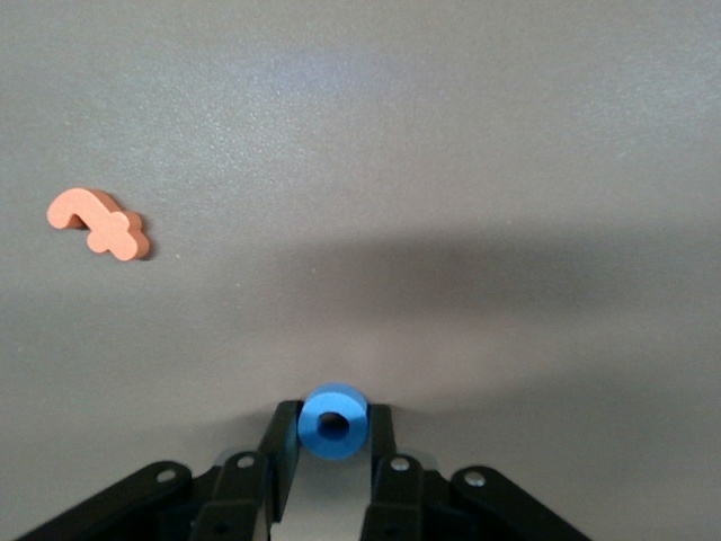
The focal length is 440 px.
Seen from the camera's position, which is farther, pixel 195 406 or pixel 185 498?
pixel 195 406

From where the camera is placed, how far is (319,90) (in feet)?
0.464

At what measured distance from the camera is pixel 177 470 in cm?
11.3

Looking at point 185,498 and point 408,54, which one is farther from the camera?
point 408,54

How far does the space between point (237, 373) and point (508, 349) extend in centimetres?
9.6

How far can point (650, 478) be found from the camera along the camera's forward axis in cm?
15.6

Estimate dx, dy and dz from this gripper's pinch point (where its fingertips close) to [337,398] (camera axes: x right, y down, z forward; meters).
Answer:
(0.002, -0.017, -0.017)

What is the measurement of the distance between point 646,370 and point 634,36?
0.110 meters

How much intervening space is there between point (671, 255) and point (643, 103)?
51 millimetres

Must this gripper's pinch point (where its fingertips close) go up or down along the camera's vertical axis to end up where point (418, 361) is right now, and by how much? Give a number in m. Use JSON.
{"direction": "up", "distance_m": 0.029}

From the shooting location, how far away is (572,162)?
142 mm

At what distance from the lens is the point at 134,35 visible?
0.461ft

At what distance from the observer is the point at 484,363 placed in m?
0.152

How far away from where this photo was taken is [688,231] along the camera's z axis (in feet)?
0.472

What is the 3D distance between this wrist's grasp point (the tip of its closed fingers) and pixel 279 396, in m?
0.025

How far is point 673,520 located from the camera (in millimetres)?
158

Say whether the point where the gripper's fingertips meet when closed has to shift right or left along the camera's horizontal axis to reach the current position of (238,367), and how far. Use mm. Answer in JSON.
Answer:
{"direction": "left", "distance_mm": 34}

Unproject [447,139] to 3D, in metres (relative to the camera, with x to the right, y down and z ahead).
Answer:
(0.028, -0.044, 0.142)

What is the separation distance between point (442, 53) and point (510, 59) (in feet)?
0.072

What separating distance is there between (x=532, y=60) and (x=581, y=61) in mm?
16

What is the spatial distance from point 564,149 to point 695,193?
0.150ft

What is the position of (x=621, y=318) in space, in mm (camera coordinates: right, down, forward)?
(89, 16, 149)

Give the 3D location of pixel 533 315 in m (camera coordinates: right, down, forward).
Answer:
(0.058, 0.015, 0.149)

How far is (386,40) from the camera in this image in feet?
0.455

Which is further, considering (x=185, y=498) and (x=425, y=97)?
(x=425, y=97)
